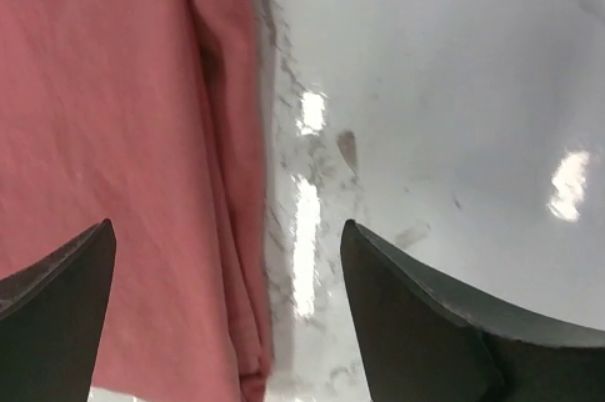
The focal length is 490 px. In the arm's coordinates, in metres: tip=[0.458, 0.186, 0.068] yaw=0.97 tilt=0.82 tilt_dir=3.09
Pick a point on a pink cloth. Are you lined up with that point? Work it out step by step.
Pink cloth: pixel (33, 99)
Spot straight below the gripper: (293, 197)
Error right in the image ≈ -0.113 m
Error up in the image ≈ 0.038 m
Image right, in the arm's axes = (cos(yaw), sin(yaw)) = (cos(0.97), sin(0.97)) = (0.565, 0.825)
Image up, in the arm's axes = (-sin(yaw), cos(yaw)) = (-0.825, 0.565)
Move = error right · image right + error up · image up = -0.113 · (0.565, 0.825) + 0.038 · (-0.825, 0.565) = (-0.095, -0.072) m
Goal = tip + move = (0.458, 0.186) + (-0.095, -0.072) = (0.363, 0.114) m
Length of the move = √((-0.095)² + (-0.072)²) = 0.119 m
Lined up (within 0.02 m)? 0.119 ≥ 0.02, so no
